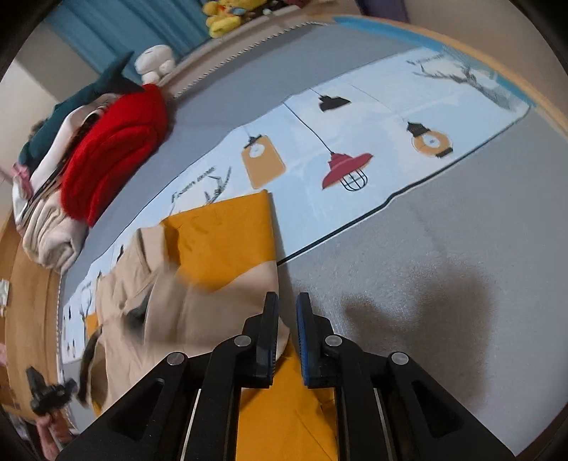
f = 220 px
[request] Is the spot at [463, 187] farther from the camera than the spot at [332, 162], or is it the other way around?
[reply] the spot at [332, 162]
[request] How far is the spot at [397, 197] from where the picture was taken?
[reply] 223 mm
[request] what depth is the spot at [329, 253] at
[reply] 233 mm
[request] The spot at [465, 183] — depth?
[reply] 188 mm
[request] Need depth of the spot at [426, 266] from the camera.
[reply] 182 mm
